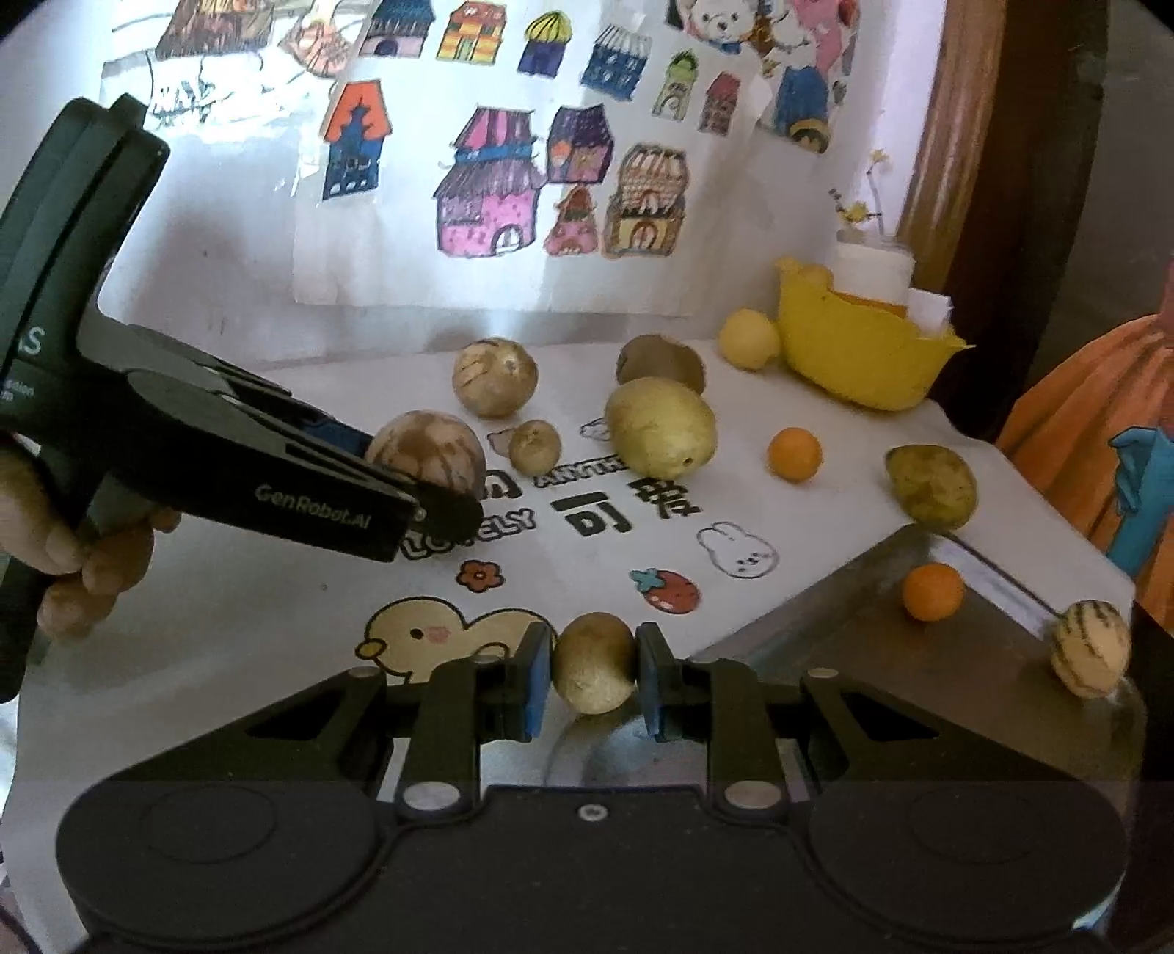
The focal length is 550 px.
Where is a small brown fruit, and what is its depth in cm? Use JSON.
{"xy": [593, 665], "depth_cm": 13.2}
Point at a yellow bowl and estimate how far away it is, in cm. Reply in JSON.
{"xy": [852, 353], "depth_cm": 43.2}
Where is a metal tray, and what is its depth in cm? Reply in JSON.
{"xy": [918, 661], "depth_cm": 21.8}
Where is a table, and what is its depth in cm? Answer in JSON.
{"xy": [257, 624], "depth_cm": 17.2}
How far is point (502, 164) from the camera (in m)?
0.323
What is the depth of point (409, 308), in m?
0.358
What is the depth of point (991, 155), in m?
0.404
